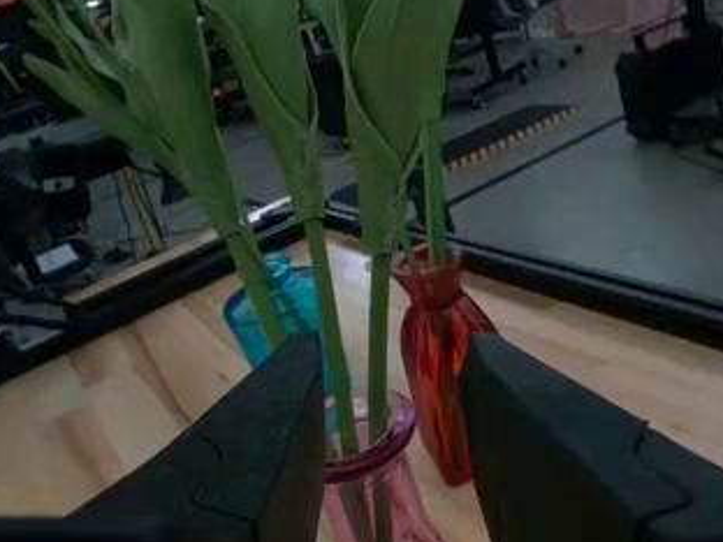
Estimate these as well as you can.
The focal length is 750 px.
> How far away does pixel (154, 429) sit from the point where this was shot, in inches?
about 20.1 in
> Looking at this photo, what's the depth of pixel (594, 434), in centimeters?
about 7.5 cm
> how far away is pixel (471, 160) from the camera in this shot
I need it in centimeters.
about 371.3 cm
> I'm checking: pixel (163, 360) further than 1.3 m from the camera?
no
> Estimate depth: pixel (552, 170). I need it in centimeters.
about 321.7 cm
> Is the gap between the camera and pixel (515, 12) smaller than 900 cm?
yes
